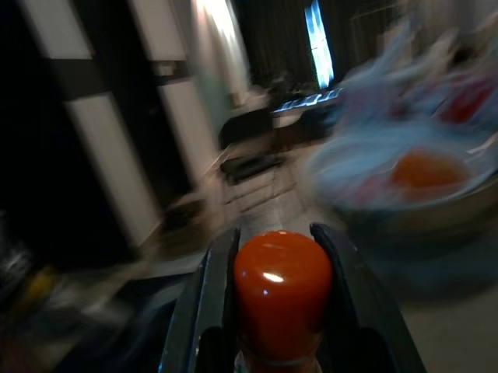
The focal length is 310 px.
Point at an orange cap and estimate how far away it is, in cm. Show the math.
Position in the image: (282, 294)
Edge pixels: (236, 301), (327, 301)
Apparent span = 327 − 236 = 91 px
Actual span ≈ 2.2 cm
Depth = focal length × actual span / apparent span = 310 × 2.2 / 91 = 7.5 cm
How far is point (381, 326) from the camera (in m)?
0.063
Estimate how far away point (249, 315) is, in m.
0.075
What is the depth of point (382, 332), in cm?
6.2
